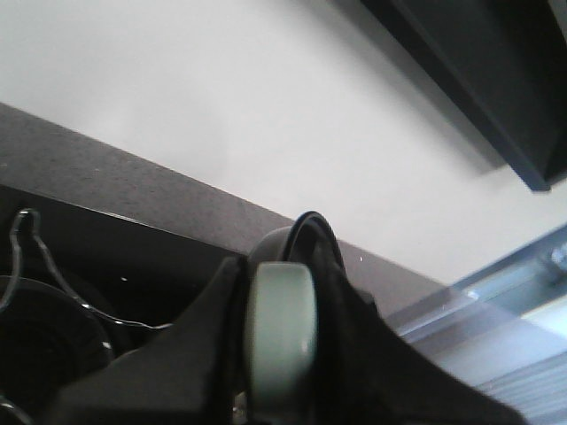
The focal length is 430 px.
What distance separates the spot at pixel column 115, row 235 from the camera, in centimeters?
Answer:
43.3 cm
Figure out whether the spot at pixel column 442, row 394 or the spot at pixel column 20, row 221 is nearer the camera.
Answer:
the spot at pixel column 442, row 394
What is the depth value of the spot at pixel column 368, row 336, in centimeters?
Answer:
8.1 cm
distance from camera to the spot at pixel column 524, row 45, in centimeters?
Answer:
48.4 cm
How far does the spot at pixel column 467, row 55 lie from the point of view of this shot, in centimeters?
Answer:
46.2 cm
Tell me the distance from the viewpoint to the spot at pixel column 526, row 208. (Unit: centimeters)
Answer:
86.4 cm
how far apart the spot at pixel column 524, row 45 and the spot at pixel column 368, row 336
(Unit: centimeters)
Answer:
51.0 cm
